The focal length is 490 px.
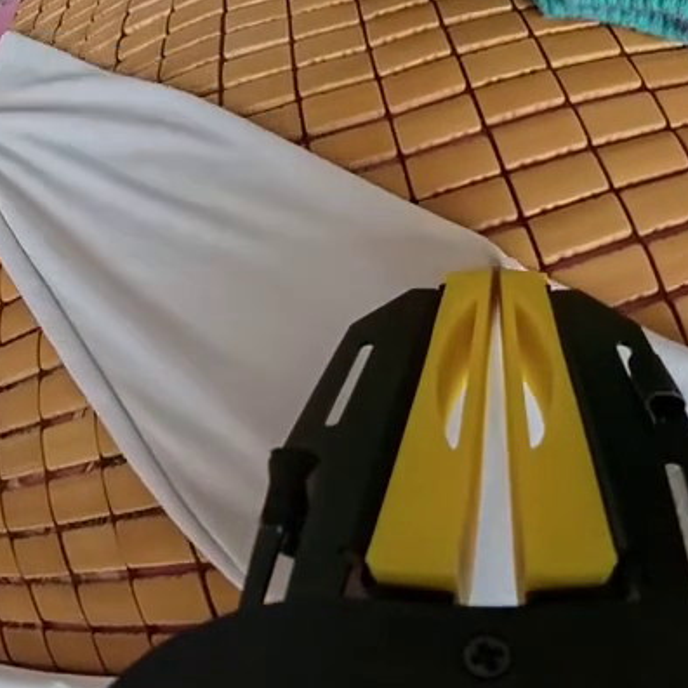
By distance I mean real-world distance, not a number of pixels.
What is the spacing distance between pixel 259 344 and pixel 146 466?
76mm

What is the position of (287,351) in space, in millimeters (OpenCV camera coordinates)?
(-23, 3, 201)

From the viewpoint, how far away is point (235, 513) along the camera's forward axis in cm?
19.5

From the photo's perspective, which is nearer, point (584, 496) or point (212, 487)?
point (584, 496)

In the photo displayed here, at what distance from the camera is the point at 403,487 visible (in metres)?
0.07

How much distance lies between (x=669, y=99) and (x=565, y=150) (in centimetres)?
6.5

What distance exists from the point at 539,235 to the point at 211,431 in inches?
6.24

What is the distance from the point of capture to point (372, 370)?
91 millimetres

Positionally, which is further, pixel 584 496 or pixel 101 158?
pixel 101 158

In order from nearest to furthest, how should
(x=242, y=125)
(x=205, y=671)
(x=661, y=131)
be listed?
(x=205, y=671) < (x=661, y=131) < (x=242, y=125)

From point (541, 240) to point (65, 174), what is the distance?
0.890 ft

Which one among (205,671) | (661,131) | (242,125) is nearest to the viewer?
(205,671)

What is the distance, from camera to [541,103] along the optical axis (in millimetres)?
197

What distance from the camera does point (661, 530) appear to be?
5.6 centimetres

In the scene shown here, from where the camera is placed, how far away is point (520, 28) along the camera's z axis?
0.21 m

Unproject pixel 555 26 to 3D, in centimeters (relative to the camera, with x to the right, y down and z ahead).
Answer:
(10.2, -16.6, 20.2)

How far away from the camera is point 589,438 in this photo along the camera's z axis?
0.230ft

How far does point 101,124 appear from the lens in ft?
0.88

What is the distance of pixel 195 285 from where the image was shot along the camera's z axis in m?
0.22

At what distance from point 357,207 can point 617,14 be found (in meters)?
0.17

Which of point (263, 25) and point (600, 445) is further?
point (263, 25)

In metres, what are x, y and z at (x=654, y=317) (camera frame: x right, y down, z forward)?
(0.120, -0.008, 0.164)

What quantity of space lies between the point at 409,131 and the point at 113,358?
0.17 meters
